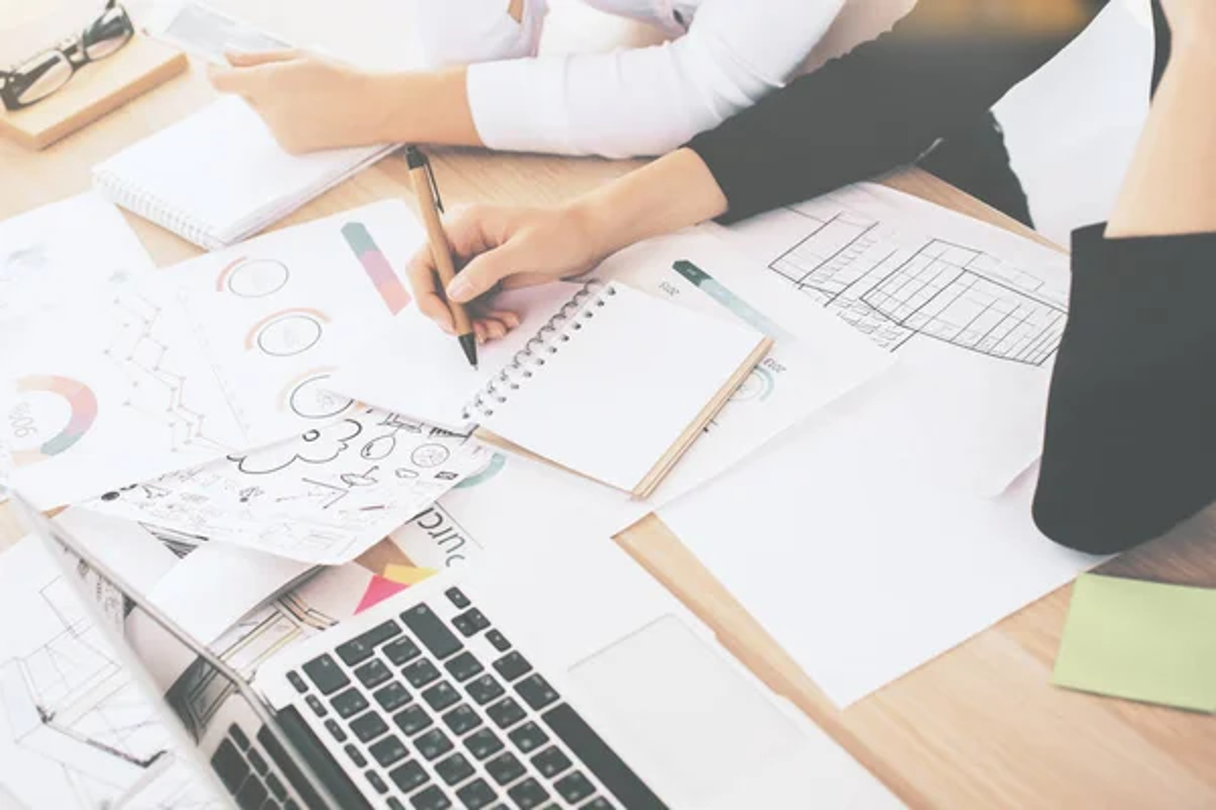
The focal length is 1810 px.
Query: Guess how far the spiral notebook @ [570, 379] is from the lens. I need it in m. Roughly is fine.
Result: 1.00 metres
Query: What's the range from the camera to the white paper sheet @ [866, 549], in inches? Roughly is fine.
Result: 36 inches
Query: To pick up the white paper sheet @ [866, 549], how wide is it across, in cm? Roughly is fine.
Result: 22 centimetres
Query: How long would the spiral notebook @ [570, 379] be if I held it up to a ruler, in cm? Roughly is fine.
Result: 23 centimetres
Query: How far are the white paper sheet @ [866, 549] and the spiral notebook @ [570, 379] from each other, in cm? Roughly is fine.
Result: 20 centimetres
